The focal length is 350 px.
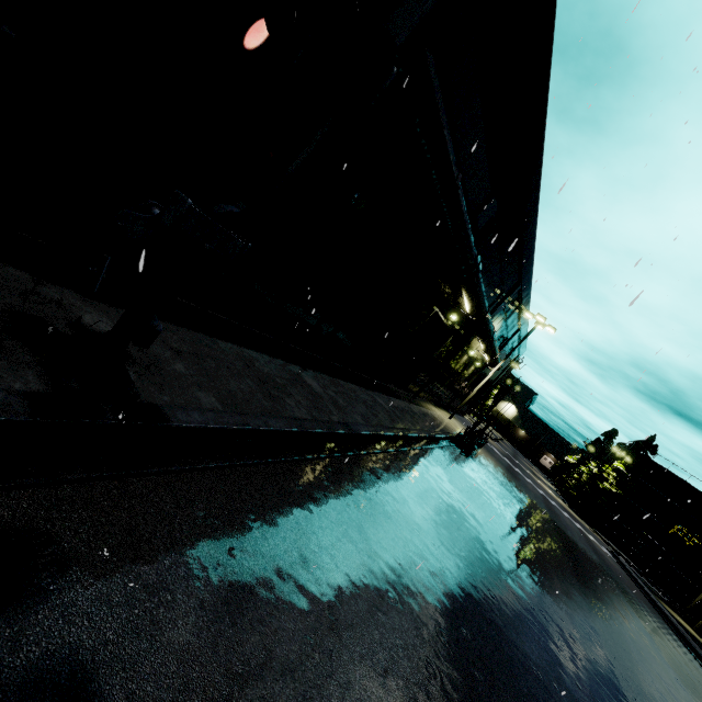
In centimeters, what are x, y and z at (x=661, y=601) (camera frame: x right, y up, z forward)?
(2472, -1993, 2791)

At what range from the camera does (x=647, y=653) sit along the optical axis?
11609 mm

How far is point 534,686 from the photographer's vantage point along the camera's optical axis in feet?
16.7

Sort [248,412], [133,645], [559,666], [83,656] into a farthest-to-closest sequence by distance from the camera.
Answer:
[559,666] > [248,412] > [133,645] > [83,656]

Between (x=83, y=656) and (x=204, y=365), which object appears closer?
(x=83, y=656)

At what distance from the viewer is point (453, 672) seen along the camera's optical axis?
4086 millimetres

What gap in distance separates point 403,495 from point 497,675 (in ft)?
10.8

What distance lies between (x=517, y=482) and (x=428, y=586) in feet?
84.5

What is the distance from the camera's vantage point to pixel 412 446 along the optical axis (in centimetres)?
1168

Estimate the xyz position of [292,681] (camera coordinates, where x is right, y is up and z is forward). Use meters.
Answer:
(-0.45, -2.55, 2.70)

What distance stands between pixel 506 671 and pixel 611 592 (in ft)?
54.2

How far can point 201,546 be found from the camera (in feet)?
10.2

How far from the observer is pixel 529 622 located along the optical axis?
6.81m

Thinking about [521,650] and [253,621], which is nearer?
[253,621]

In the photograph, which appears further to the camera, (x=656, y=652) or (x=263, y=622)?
(x=656, y=652)

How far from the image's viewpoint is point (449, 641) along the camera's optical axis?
452 cm

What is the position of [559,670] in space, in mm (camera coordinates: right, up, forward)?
(3604, -5515, 6055)

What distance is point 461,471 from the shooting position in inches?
576

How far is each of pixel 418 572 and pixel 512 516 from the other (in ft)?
37.1

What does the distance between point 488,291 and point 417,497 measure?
1557cm

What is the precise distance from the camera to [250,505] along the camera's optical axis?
398 cm

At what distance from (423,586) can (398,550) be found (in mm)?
583

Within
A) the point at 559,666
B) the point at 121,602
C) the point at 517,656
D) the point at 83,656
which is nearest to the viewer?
the point at 83,656
